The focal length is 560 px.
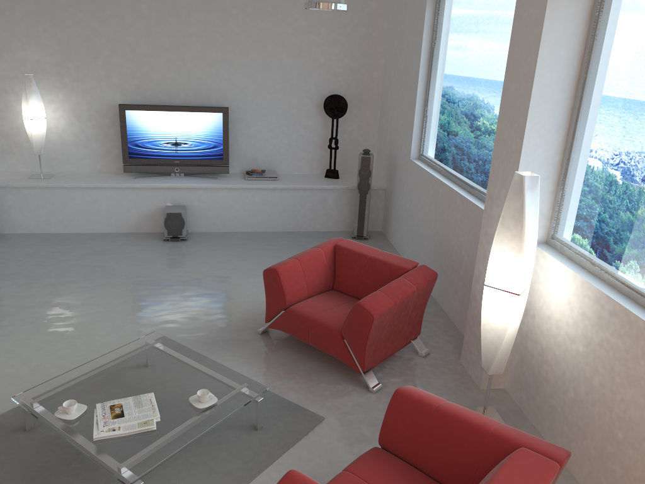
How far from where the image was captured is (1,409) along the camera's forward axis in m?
3.80

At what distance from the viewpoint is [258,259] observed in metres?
6.55

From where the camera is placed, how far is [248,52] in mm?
7227

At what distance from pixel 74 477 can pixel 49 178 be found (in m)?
4.77

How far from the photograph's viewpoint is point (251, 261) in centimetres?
647

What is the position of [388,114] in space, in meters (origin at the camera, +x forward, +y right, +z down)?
(7.34, 0.87, -1.68)

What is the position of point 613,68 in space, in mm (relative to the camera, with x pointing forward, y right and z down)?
(3272, 1703, -1016)

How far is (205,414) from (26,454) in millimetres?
1116

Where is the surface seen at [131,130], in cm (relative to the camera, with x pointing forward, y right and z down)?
(710, -242, -142)

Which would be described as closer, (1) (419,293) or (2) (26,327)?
(1) (419,293)

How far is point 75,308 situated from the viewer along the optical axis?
520 cm

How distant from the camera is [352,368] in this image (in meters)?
4.48

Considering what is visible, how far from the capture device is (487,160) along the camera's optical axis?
4.86m

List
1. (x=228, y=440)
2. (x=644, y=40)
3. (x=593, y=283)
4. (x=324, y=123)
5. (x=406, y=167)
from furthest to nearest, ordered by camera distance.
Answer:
(x=324, y=123)
(x=406, y=167)
(x=228, y=440)
(x=593, y=283)
(x=644, y=40)

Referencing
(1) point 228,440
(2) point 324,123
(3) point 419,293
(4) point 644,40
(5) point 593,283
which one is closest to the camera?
(4) point 644,40

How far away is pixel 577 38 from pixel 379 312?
2.20 metres

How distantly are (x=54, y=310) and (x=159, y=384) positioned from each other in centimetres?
206

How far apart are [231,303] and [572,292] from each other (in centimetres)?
316

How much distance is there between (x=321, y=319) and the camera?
14.4 feet

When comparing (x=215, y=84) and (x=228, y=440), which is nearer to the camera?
(x=228, y=440)

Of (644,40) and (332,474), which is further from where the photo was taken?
(332,474)

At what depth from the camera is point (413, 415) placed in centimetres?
298

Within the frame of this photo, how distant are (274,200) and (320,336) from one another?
332 centimetres
